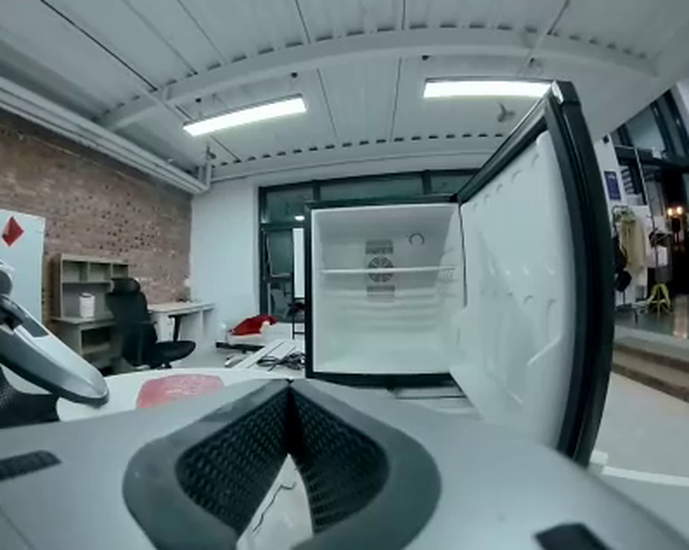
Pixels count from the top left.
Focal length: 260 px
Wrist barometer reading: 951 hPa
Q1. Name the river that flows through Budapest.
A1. The Danube flows through Budapest.

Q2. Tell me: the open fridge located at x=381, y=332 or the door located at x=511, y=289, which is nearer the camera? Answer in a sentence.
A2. It's the door.

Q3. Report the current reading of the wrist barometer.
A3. 951 hPa

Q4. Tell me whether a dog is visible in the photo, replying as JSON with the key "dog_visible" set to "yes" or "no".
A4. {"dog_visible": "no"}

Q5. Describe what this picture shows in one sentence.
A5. A small, empty fridge stands with its door open in a workshop-like room with a brick wall, an office chair and shelves, seen from above a grey and black gripper.

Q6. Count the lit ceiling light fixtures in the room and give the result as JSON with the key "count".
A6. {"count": 2}

